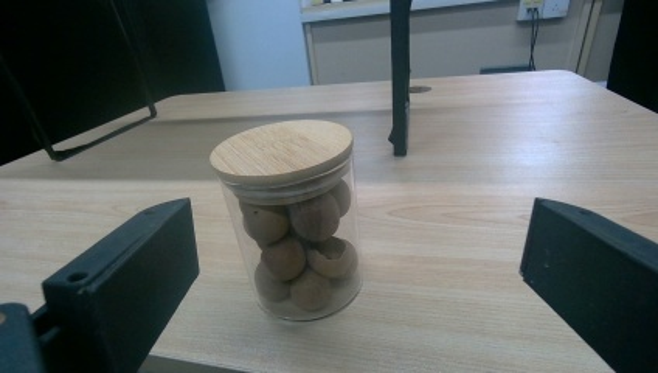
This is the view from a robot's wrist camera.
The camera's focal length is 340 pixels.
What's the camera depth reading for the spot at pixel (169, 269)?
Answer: 80 mm
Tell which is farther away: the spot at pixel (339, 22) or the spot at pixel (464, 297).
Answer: The spot at pixel (339, 22)
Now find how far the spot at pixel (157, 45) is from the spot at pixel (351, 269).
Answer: 1694 mm
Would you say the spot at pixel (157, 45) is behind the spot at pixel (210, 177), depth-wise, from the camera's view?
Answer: Yes
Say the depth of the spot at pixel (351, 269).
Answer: 169 mm
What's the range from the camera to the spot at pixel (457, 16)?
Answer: 1467 mm
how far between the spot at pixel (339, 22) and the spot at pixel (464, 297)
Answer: 1654 mm
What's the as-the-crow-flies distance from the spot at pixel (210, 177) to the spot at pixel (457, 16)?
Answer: 1518 mm
